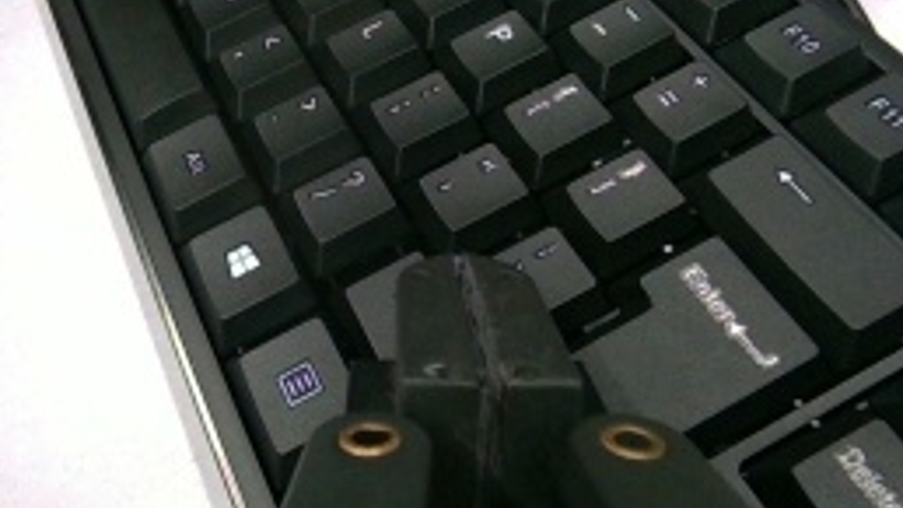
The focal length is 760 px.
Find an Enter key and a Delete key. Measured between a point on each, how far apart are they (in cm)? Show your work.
Enter key: pixel (708, 327), depth ≈ 10.6 cm
Delete key: pixel (869, 481), depth ≈ 9.3 cm
Gap across the image ≈ 2.3 cm
Depth gap = 10.6 − 9.3 = 1.3 cm
Distance = √(gap across the image² + depth gap²) = √(2.3² + 1.3²) = 2.6 cm
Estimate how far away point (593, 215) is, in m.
0.117
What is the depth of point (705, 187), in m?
0.117
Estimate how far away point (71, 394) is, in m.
0.138
